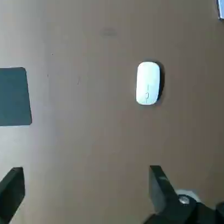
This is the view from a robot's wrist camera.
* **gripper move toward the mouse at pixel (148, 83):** Right 13.0 centimetres, up 3.5 centimetres and forward 39.4 centimetres.
